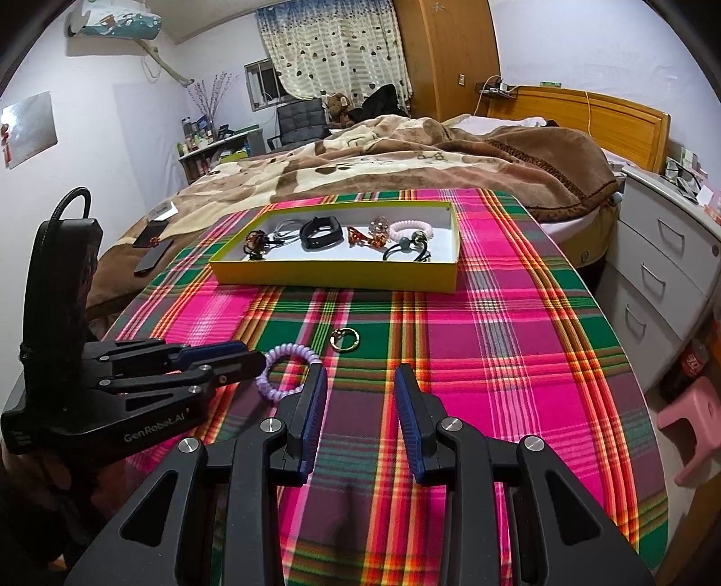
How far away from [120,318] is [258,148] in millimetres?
2452

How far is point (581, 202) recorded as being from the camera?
525mm

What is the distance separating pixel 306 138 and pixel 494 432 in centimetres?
260.0

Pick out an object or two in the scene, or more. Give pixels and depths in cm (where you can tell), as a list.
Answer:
- pink stool (694, 419)
- brown blanket (406, 153): 96.3 cm
- plaid cloth (518, 361): 17.8 cm
- phone (153, 255): 61.1 cm

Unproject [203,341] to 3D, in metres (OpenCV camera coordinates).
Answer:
(-0.155, 0.038, 0.244)

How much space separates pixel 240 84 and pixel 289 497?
3114mm

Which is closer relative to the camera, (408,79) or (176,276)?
(176,276)

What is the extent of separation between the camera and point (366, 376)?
192 mm

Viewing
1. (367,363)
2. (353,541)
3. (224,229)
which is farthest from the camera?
(224,229)

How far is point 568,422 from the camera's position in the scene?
0.430 feet

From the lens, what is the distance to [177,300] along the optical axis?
1.008ft

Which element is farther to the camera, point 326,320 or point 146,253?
point 146,253

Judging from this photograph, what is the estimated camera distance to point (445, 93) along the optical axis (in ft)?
4.950

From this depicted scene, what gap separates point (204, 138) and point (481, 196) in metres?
2.727

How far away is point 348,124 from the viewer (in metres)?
2.086

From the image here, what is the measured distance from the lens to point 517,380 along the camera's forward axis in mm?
166

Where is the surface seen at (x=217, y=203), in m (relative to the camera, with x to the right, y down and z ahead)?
(-0.459, -0.321, 0.778)

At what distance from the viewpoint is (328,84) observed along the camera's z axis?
6.617ft
